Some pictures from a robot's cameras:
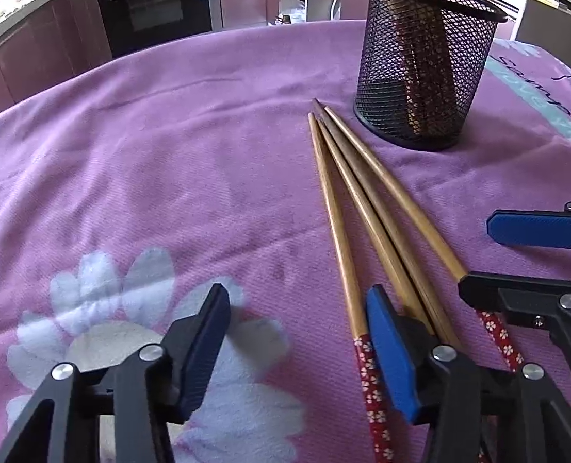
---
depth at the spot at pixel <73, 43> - 116.1 centimetres
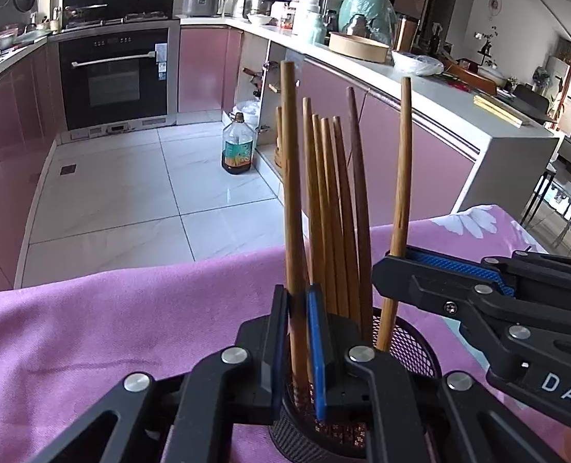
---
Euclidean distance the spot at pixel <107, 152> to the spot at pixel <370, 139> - 165.1 centimetres
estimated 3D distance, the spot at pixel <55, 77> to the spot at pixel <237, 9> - 129.1 centimetres
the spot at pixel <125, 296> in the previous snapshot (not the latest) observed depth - 12.3 centimetres
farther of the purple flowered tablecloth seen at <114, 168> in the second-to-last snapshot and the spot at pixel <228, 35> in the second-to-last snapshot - the spot at pixel <228, 35> in the second-to-last snapshot
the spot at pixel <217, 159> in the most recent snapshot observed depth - 181.4 centimetres
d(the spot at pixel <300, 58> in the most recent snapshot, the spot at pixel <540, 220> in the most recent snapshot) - 294.7 centimetres
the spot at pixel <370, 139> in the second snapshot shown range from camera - 86.5 centimetres
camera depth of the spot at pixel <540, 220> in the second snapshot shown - 248.6 centimetres
